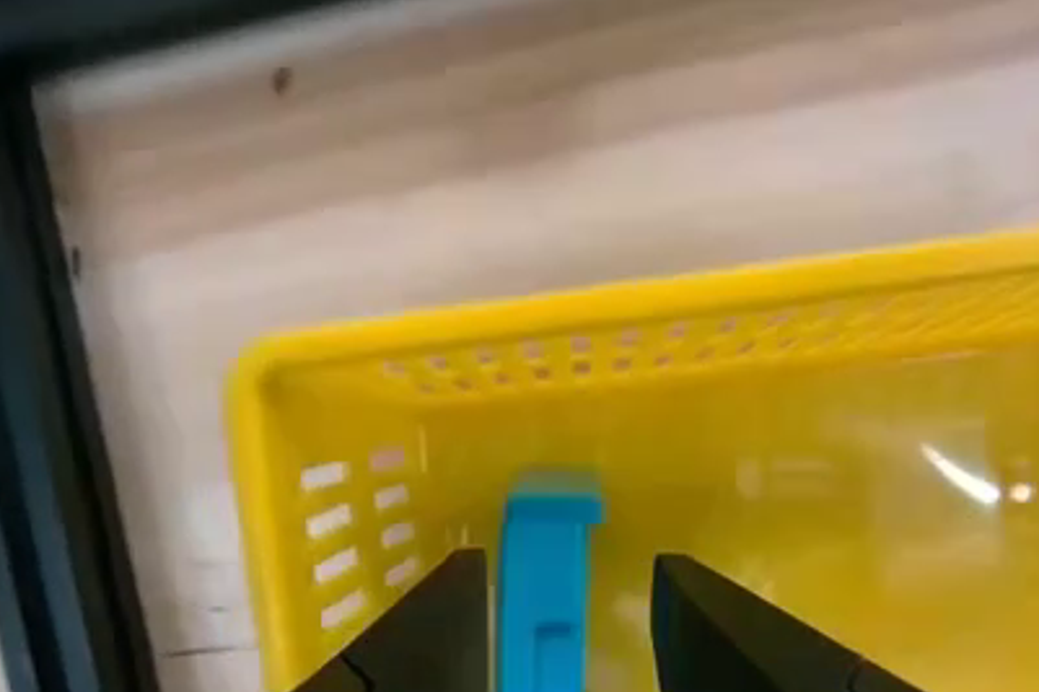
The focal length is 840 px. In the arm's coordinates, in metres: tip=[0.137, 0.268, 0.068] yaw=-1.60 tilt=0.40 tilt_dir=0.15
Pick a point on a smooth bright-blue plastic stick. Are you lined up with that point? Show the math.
Smooth bright-blue plastic stick: pixel (542, 664)
Going straight down, the gripper lands at: (569, 588)
Offset right in the picture ≈ -0.005 m
Offset up in the picture ≈ -0.012 m
Picture right, in the arm's axes = (cos(yaw), sin(yaw)) = (cos(-1.60), sin(-1.60)) = (-0.029, -1.000)
Picture up, in the arm's axes = (-sin(yaw), cos(yaw)) = (1.000, -0.029)
Move = offset right × picture right + offset up × picture up = -0.005 × (-0.029, -1.000) + (-0.012) × (1.000, -0.029) = (-0.012, 0.005) m
Target = tip + move = (0.137, 0.268) + (-0.012, 0.005) = (0.125, 0.273) m
Length of the move = √((-0.012)² + 0.005²) = 0.013 m
Lined up (within 0.02 m)? 0.013 < 0.02, so yes
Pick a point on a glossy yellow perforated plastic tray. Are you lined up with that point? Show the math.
Glossy yellow perforated plastic tray: pixel (1006, 374)
Going straight down, the gripper lands at: (569, 588)
Offset right in the picture ≈ 0.080 m
Offset up in the picture ≈ 0.035 m
Picture right, in the arm's axes = (cos(yaw), sin(yaw)) = (cos(-1.60), sin(-1.60)) = (-0.029, -1.000)
Picture up, in the arm's axes = (-sin(yaw), cos(yaw)) = (1.000, -0.029)
Move = offset right × picture right + offset up × picture up = 0.080 × (-0.029, -1.000) + 0.035 × (1.000, -0.029) = (0.033, -0.081) m
Target = tip + move = (0.137, 0.268) + (0.033, -0.081) = (0.170, 0.187) m
Length of the move = √(0.033² + (-0.081)²) = 0.087 m
Lined up (within 0.02 m)? 0.087 ≥ 0.02, so no
